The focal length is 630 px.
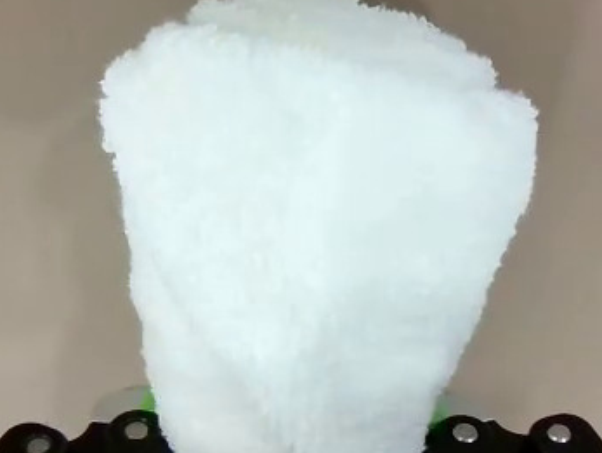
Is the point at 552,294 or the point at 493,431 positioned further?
the point at 552,294

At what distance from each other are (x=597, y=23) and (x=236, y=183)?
4.21 inches

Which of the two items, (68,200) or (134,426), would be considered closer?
(134,426)

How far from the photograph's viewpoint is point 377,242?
9.0cm

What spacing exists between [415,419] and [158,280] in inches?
1.83

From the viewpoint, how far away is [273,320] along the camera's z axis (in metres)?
0.092

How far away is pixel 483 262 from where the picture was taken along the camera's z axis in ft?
0.315

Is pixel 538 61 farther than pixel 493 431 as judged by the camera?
Yes

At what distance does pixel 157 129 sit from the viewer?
93 millimetres

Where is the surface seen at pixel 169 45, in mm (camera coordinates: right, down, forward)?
(-21, -28, 94)

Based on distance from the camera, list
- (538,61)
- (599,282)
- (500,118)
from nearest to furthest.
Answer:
(500,118) → (538,61) → (599,282)

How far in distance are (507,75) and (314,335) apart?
0.092 metres

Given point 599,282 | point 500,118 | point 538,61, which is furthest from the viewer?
point 599,282

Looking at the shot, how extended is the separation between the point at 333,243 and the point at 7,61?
120 millimetres

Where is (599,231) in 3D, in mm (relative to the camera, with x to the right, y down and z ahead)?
(83, 2, 163)

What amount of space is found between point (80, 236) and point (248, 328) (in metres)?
0.103

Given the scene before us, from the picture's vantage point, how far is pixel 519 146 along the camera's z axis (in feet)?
0.304

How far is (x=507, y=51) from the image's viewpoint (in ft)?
0.480

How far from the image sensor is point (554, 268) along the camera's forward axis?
0.169 metres

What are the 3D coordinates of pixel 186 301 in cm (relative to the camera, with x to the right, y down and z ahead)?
(-1.7, 1.1, 9.4)

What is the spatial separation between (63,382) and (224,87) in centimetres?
15.0

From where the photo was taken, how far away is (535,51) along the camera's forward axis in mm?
146

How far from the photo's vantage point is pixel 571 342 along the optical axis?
0.585 ft
